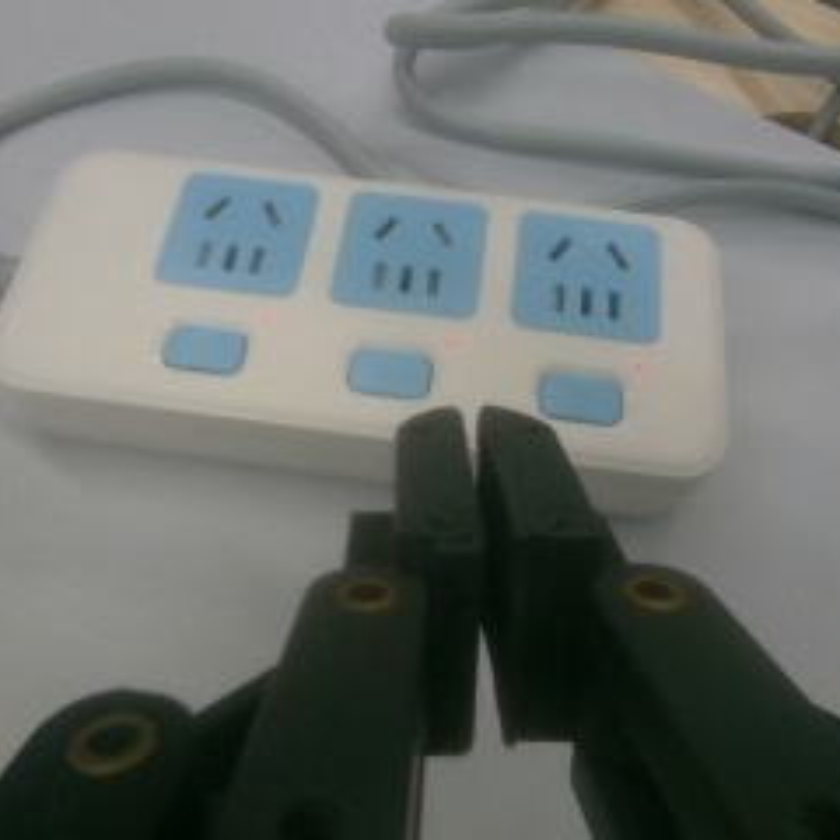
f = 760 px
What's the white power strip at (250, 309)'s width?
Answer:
2.9 inches
